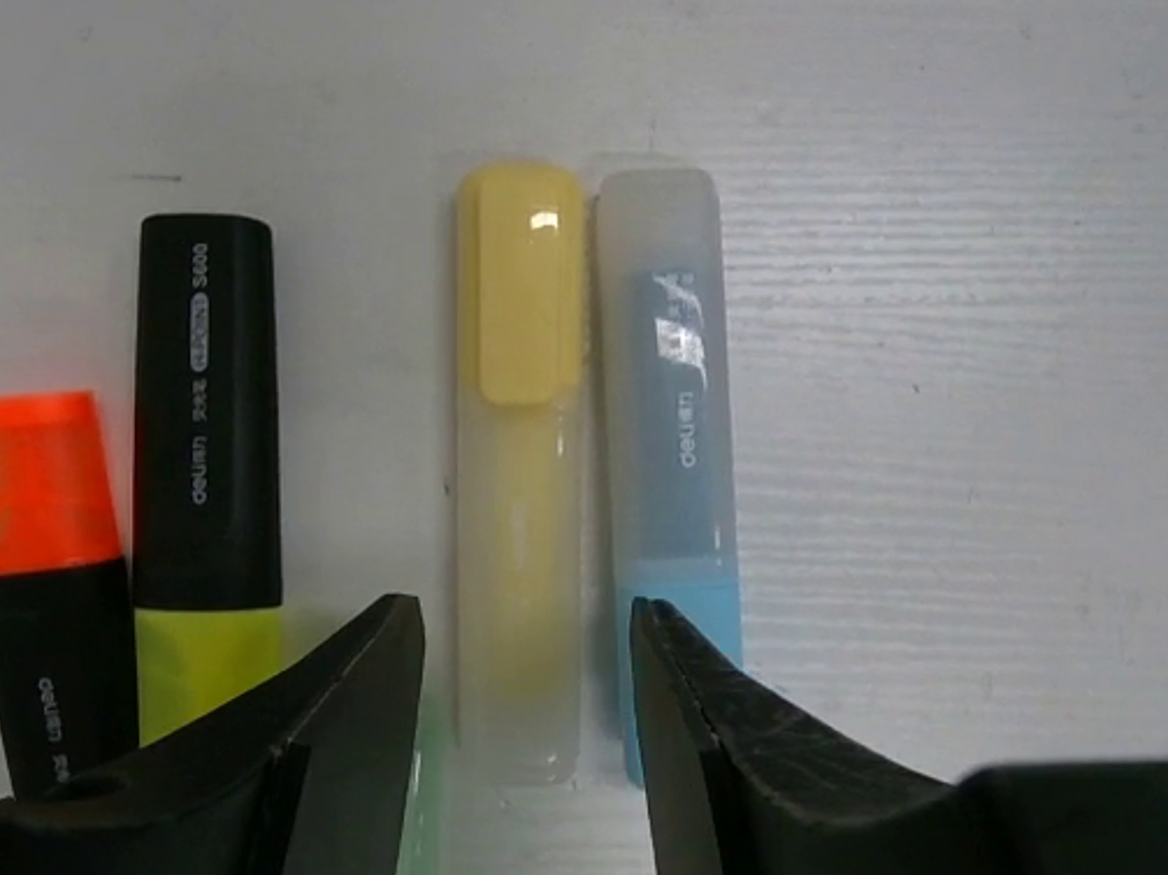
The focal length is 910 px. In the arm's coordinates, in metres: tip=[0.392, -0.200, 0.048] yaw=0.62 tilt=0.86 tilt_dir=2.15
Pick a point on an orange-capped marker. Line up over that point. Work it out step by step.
Orange-capped marker: at (49, 583)
Spot straight below the gripper: (522, 597)
Error right in the image ≈ -0.086 m
Error up in the image ≈ 0.004 m
Image right, in the arm's axes = (cos(yaw), sin(yaw)) = (cos(0.62), sin(0.62)) = (0.814, 0.581)
Image up, in the arm's axes = (-sin(yaw), cos(yaw)) = (-0.581, 0.814)
Move = error right × image right + error up × image up = -0.086 × (0.814, 0.581) + 0.004 × (-0.581, 0.814) = (-0.072, -0.047) m
Goal = tip + move = (0.392, -0.200) + (-0.072, -0.047) = (0.320, -0.247) m
Length of the move = √((-0.072)² + (-0.047)²) = 0.086 m
Lined up already (within 0.02 m)? 0.086 ≥ 0.02, so no
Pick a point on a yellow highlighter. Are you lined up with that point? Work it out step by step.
Yellow highlighter: at (523, 288)
Spot straight below the gripper: (522, 597)
Error right in the image ≈ 0.001 m
Error up in the image ≈ 0.057 m
Image right, in the arm's axes = (cos(yaw), sin(yaw)) = (cos(0.62), sin(0.62)) = (0.814, 0.581)
Image up, in the arm's axes = (-sin(yaw), cos(yaw)) = (-0.581, 0.814)
Move = error right × image right + error up × image up = 0.001 × (0.814, 0.581) + 0.057 × (-0.581, 0.814) = (-0.032, 0.047) m
Goal = tip + move = (0.392, -0.200) + (-0.032, 0.047) = (0.360, -0.153) m
Length of the move = √((-0.032)² + 0.047²) = 0.057 m
Lined up (within 0.02 m)? 0.057 ≥ 0.02, so no
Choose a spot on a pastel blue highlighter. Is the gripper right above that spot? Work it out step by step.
Pastel blue highlighter: at (658, 235)
Spot straight below the gripper: (522, 597)
Error right in the image ≈ 0.026 m
Error up in the image ≈ 0.067 m
Image right, in the arm's axes = (cos(yaw), sin(yaw)) = (cos(0.62), sin(0.62)) = (0.814, 0.581)
Image up, in the arm's axes = (-sin(yaw), cos(yaw)) = (-0.581, 0.814)
Move = error right × image right + error up × image up = 0.026 × (0.814, 0.581) + 0.067 × (-0.581, 0.814) = (-0.018, 0.070) m
Goal = tip + move = (0.392, -0.200) + (-0.018, 0.070) = (0.374, -0.130) m
Length of the move = √((-0.018)² + 0.070²) = 0.072 m
Lined up (within 0.02 m)? 0.072 ≥ 0.02, so no
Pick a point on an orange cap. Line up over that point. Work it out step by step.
Orange cap: at (29, 451)
Spot straight below the gripper: (522, 597)
Error right in the image ≈ -0.088 m
Error up in the image ≈ 0.028 m
Image right, in the arm's axes = (cos(yaw), sin(yaw)) = (cos(0.62), sin(0.62)) = (0.814, 0.581)
Image up, in the arm's axes = (-sin(yaw), cos(yaw)) = (-0.581, 0.814)
Move = error right × image right + error up × image up = -0.088 × (0.814, 0.581) + 0.028 × (-0.581, 0.814) = (-0.088, -0.028) m
Goal = tip + move = (0.392, -0.200) + (-0.088, -0.028) = (0.304, -0.228) m
Length of the move = √((-0.088)² + (-0.028)²) = 0.092 m
Lined up already (within 0.02 m)? 0.092 ≥ 0.02, so no
